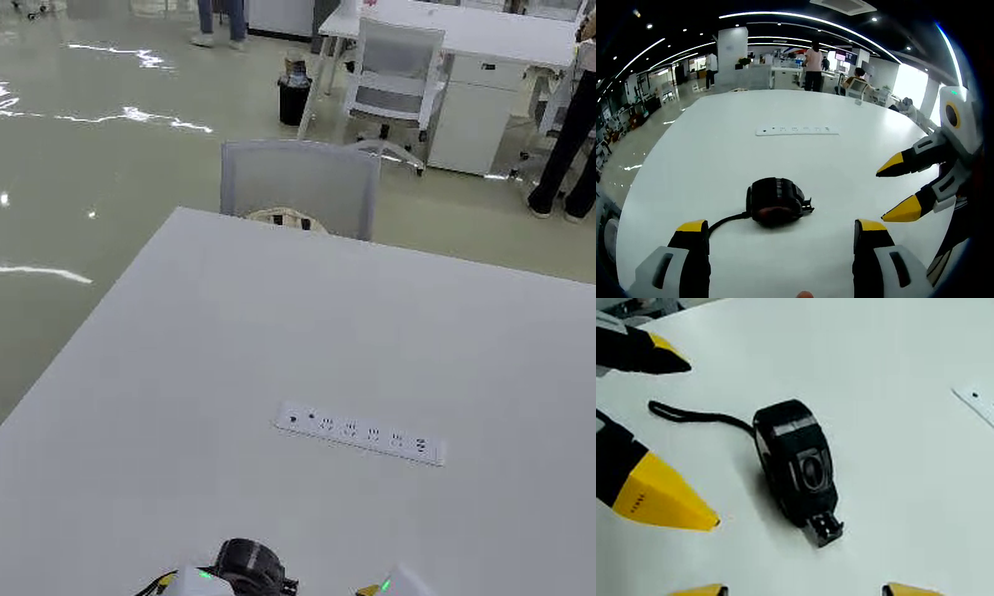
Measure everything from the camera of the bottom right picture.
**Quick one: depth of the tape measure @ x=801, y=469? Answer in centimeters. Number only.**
23.7

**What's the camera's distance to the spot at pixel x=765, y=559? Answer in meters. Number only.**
0.256

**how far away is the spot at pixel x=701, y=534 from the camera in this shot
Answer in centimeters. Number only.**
27.1

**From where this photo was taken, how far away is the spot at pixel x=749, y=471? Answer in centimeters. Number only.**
31.7

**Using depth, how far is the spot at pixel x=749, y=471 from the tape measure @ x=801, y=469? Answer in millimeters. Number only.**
94

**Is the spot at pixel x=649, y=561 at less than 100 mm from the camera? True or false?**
false

